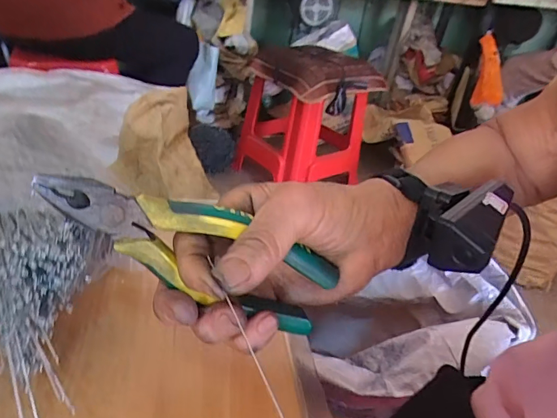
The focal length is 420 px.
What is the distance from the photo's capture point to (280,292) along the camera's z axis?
24.6 centimetres

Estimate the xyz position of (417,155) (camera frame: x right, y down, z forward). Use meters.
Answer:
(0.582, -0.226, 1.852)

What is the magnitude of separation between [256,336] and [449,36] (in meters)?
2.43

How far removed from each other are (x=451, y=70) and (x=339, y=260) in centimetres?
241.9

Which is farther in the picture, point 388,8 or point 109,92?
point 388,8

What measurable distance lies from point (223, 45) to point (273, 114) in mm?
418

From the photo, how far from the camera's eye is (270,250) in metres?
0.20

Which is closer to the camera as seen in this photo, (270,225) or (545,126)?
(270,225)

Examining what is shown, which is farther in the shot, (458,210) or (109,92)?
(109,92)

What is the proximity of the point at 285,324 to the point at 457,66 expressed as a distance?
2463 millimetres

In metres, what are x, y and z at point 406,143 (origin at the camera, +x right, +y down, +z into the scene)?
(0.553, -0.287, 1.903)

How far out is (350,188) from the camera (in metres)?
0.24

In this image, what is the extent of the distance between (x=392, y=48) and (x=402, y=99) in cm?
37.6

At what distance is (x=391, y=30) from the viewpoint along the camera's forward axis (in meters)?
2.46

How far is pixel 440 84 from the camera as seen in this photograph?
2.33 m

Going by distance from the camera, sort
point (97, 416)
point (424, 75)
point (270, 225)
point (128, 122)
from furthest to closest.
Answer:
point (424, 75), point (128, 122), point (97, 416), point (270, 225)

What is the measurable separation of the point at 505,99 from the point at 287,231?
231.8 centimetres

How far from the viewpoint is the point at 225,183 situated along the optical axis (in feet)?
5.76

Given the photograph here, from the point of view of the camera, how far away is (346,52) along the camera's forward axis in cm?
201.5

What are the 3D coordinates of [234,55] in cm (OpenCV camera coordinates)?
(-21.6, -74.9, 205.9)

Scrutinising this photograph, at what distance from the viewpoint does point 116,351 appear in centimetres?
26.1

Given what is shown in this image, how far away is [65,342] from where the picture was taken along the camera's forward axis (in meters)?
0.26

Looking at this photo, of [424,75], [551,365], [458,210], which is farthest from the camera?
[424,75]
